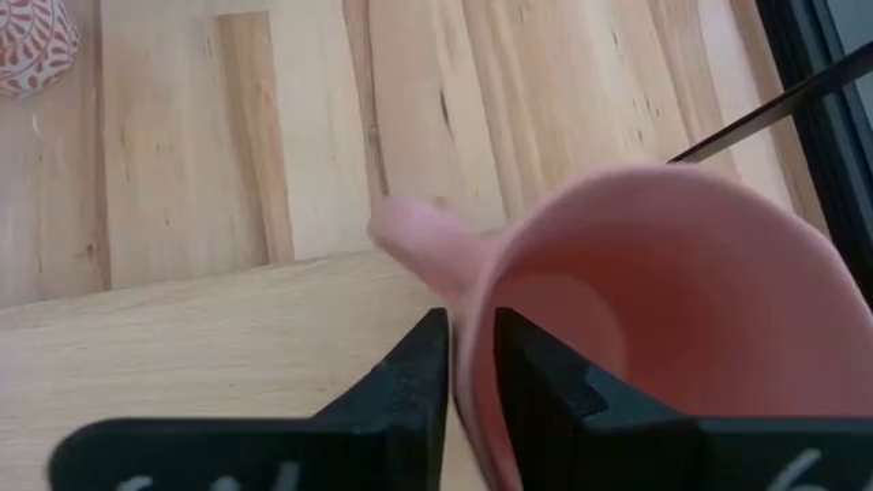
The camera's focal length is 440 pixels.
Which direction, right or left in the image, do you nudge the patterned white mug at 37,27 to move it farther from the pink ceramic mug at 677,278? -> left
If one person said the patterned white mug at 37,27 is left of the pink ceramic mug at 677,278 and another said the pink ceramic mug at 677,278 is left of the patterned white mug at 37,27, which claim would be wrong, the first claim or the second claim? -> the second claim
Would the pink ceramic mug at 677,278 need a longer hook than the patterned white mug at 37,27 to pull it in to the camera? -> no
